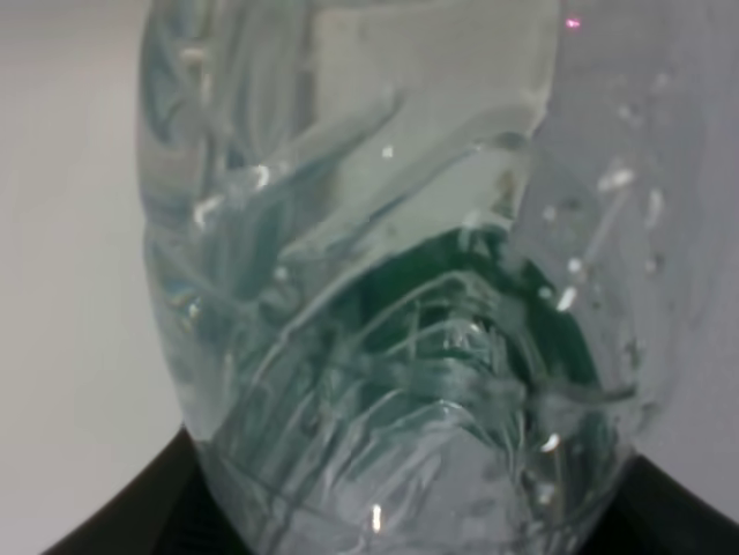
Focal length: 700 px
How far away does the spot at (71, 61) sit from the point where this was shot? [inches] 6.9
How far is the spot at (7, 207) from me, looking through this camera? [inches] 7.1
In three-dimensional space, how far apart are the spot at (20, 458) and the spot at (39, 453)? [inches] 0.3
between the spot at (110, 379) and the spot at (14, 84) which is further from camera spot at (110, 379)
